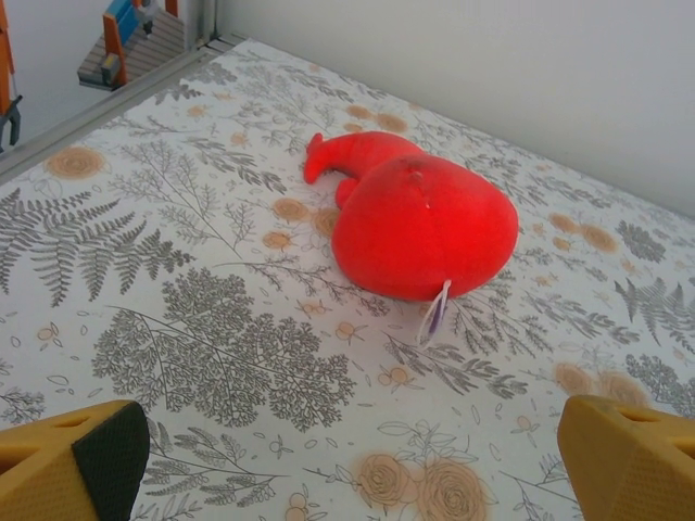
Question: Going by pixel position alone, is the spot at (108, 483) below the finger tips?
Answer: Yes

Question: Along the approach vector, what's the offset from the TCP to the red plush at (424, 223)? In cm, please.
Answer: 17.7 centimetres

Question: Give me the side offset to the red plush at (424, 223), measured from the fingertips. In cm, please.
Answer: Right by 4.6 centimetres

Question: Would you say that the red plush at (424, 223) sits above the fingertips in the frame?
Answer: Yes

